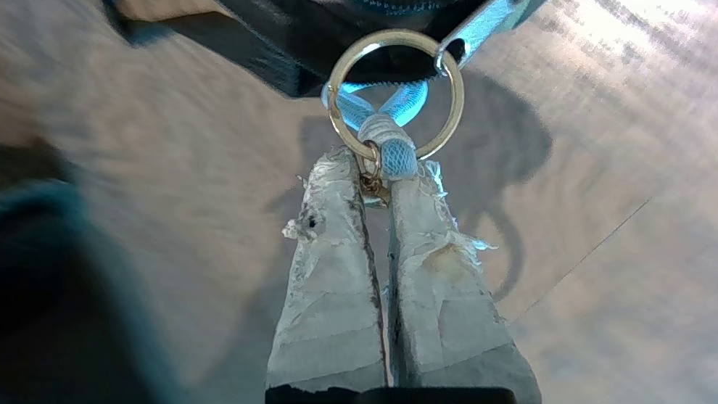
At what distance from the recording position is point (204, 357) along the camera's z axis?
1.478 feet

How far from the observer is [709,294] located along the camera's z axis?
0.902 feet

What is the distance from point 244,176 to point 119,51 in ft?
0.44

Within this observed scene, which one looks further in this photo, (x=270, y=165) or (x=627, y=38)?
(x=270, y=165)

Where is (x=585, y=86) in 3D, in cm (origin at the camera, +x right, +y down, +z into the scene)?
(12.1, -6.2, 25.7)

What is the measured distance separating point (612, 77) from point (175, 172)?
0.31 meters

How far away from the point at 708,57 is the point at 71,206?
46.3 cm

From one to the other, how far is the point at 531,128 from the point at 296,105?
0.483 feet

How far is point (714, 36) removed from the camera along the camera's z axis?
0.755 ft

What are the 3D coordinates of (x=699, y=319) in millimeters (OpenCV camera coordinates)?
(197, 68, 283)

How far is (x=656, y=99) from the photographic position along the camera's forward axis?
0.813ft

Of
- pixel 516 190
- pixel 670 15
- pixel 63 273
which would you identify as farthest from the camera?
pixel 63 273

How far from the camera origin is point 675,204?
26.3 cm

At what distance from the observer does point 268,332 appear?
408 mm

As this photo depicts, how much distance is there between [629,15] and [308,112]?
18.7cm

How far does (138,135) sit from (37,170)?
90mm

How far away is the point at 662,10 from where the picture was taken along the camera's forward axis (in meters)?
0.23

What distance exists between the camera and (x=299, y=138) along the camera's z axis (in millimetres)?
321

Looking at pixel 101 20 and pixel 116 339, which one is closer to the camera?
pixel 101 20

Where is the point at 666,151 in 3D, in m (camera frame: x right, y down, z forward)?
(0.162, -0.027, 0.255)

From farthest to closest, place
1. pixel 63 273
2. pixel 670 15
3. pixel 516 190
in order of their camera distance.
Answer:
pixel 63 273 > pixel 516 190 > pixel 670 15

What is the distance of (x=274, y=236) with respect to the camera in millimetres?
362

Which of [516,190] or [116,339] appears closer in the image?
[516,190]
